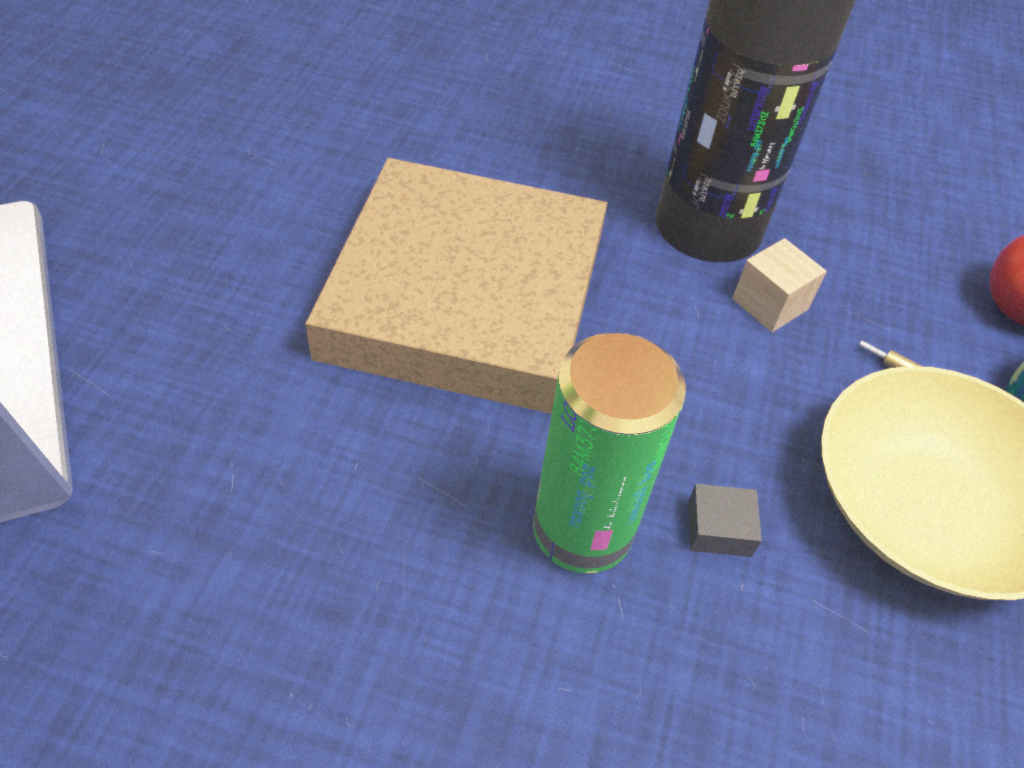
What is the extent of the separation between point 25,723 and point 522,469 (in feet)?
0.865

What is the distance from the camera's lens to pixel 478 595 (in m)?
0.455

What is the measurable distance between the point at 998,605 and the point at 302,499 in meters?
0.367

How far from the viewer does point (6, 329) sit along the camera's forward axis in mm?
522

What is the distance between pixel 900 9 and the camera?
830 mm

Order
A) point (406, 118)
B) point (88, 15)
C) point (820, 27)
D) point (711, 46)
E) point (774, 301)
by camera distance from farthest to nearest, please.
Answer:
point (88, 15), point (406, 118), point (774, 301), point (711, 46), point (820, 27)

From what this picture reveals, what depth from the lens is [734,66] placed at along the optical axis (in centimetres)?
50.3

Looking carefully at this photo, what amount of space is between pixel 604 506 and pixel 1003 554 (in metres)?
0.233

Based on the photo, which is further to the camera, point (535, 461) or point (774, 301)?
point (774, 301)

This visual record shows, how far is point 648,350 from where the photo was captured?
38.4 cm

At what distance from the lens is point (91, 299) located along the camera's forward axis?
55.6 cm

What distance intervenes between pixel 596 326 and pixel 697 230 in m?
0.097

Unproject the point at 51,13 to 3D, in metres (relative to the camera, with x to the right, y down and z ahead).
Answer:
(-0.373, -0.300, 0.737)

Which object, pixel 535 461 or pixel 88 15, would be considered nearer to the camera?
pixel 535 461

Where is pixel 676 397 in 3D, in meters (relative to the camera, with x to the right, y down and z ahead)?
(0.067, 0.005, 0.370)

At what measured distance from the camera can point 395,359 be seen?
518 mm

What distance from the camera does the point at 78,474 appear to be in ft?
1.579
